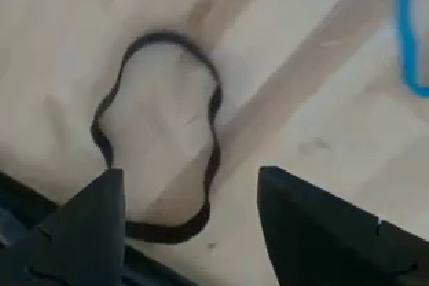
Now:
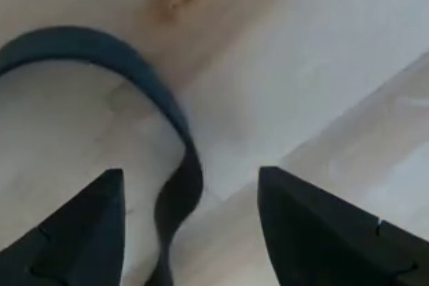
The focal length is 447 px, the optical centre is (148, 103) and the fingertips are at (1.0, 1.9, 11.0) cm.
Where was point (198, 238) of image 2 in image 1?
[233, 129]
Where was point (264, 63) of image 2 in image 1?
[246, 34]
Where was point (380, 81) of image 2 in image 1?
[304, 35]
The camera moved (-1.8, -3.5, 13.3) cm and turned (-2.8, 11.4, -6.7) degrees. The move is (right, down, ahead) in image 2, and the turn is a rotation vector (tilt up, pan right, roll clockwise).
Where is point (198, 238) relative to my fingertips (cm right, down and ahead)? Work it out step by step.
Match in image 1: (233, 129)
Lens distortion: small
Corrected for the turn = (233, 129) rotated by (2.8, -11.4, 6.7) degrees = (141, 111)
Parallax in y = 111 - 238 = -127 px
Pixels from centre = 111 - 103 = 8 px
Depth = (focal length * move down - pixels from centre * move ahead) / parallax = (447 * (-3.5) - 8 * 13.3) / (-127) = (-1564.5 - 106.4) / (-127) = -1670.9 / (-127) = 13.2 cm
Right of the camera = (x - centre x) * depth / focal length = (198 - 148) * 13.2 / 447 = 1.5 cm
Down from the camera = (y - centre y) * depth / focal length = (238 - 103) * 13.2 / 447 = 4.0 cm
Offset = (right, down, depth) - fingertips = (1.5, 4.0, 13.2) - (1.0, 1.9, 11.0) = (0.5, 2.1, 2.2) cm
Would closing now pinch that exact spot? no
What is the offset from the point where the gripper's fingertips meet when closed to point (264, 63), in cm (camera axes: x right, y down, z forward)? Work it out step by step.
Match in image 1: (246, 34)
Lens distortion: small
Corrected for the turn = (246, 34) rotated by (2.8, -11.4, 6.7) degrees = (165, 20)
Parallax in x = 165 - 264 = -99 px
Pixels from centre = 165 - 148 = 17 px
Depth = (focal length * move right - pixels from centre * move ahead) / parallax = (447 * (-1.8) - 17 * 13.3) / (-99) = (-804.6 - 226.1) / (-99) = -1030.7 / (-99) = 10.4 cm
Right of the camera = (x - centre x) * depth / focal length = (264 - 148) * 10.4 / 447 = 2.7 cm
Down from the camera = (y - centre y) * depth / focal length = (63 - 103) * 10.4 / 447 = -0.9 cm
Offset = (right, down, depth) - fingertips = (2.7, -0.9, 10.4) - (1.0, 1.9, 11.0) = (1.7, -2.8, -0.6) cm
Would closing now pinch that exact spot? no
